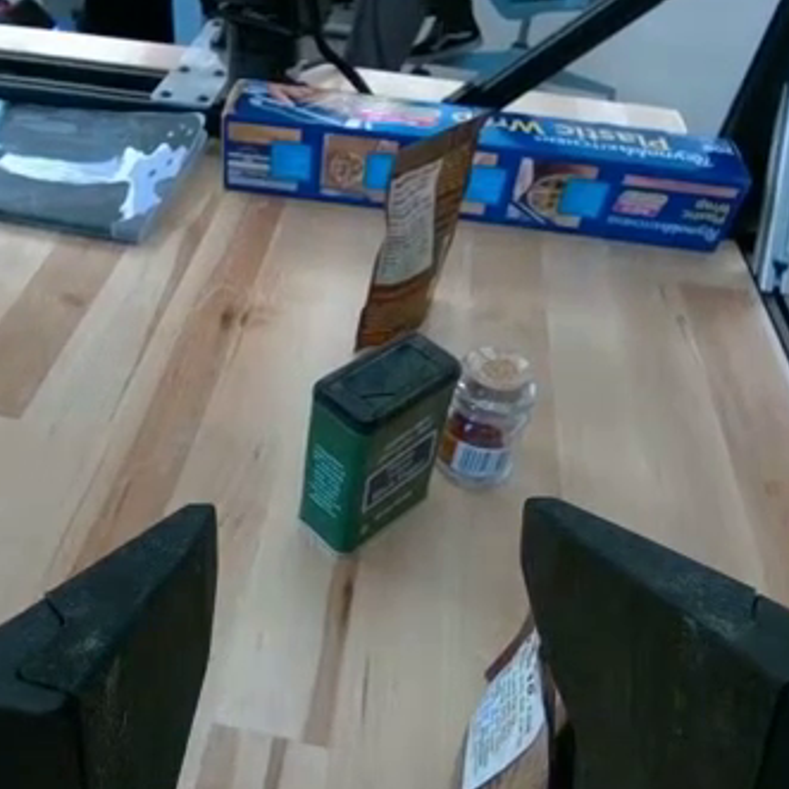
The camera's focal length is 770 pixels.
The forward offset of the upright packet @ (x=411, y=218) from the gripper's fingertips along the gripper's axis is 12 in.
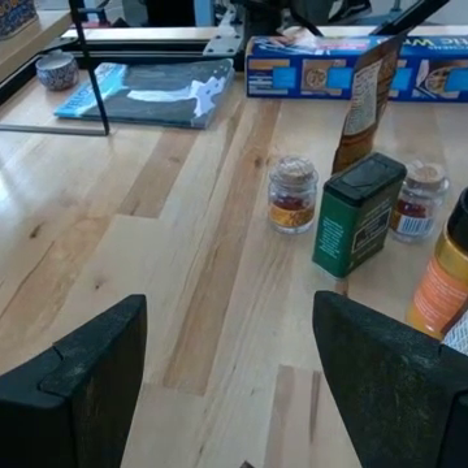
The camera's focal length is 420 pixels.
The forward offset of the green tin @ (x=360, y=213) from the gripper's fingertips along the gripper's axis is 7 in.
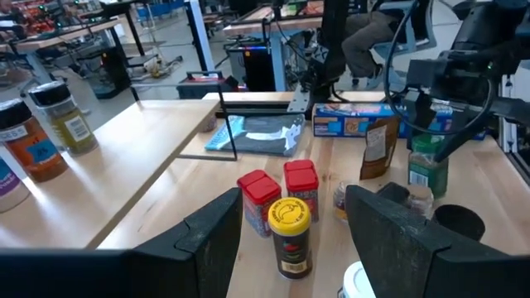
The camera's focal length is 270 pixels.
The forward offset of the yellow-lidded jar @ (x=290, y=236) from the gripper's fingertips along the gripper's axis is 6 in.
